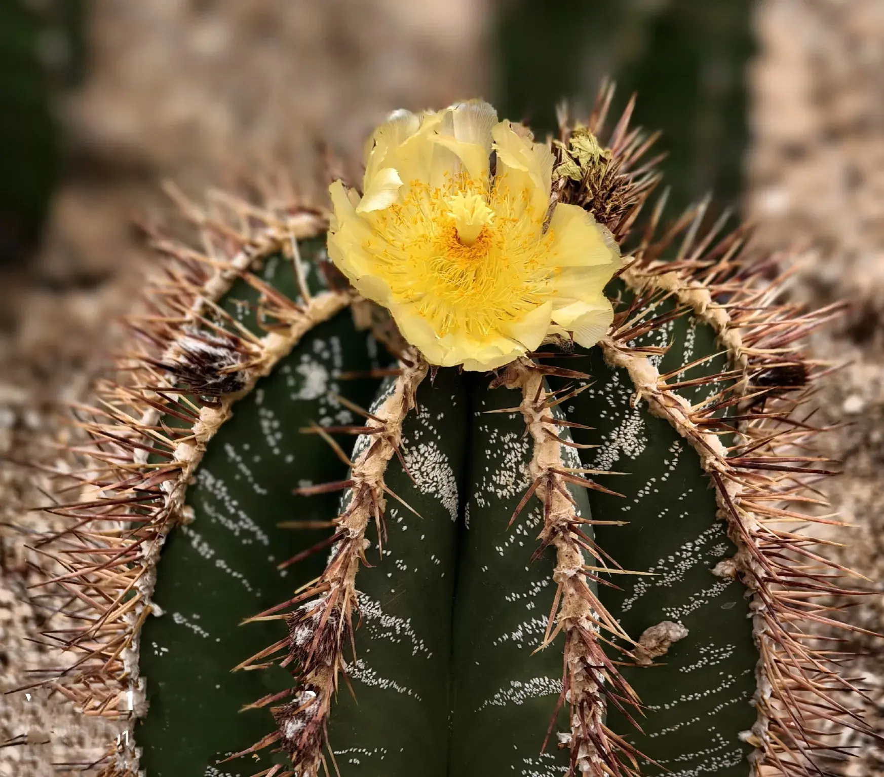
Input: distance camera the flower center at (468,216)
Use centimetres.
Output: 37.2 centimetres.
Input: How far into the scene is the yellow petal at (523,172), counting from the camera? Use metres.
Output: 0.382 metres.
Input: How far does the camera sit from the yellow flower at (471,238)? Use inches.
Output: 14.8 inches.
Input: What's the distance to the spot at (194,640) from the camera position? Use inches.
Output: 16.2 inches.
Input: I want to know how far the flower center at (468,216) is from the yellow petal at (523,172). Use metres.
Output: 0.021 metres.
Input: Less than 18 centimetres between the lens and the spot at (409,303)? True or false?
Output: False.
